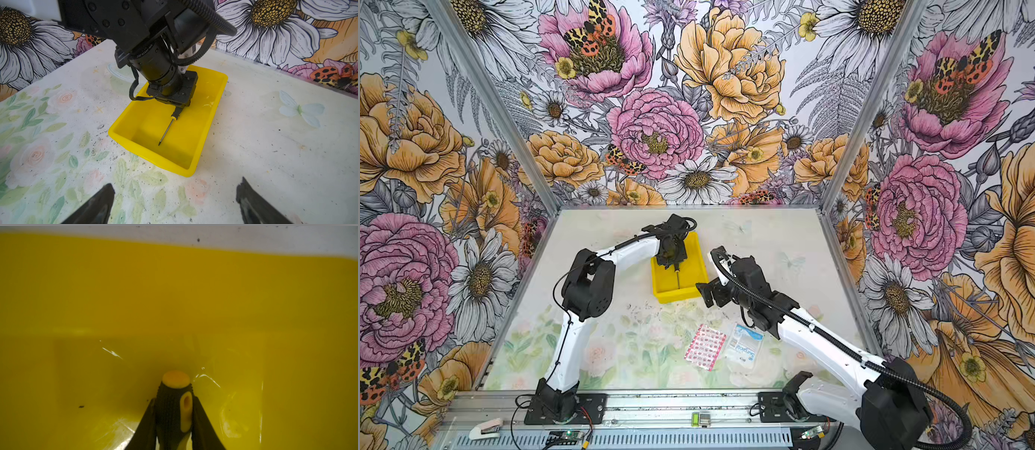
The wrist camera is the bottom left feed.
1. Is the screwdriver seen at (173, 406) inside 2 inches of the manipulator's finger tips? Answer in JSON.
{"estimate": true}
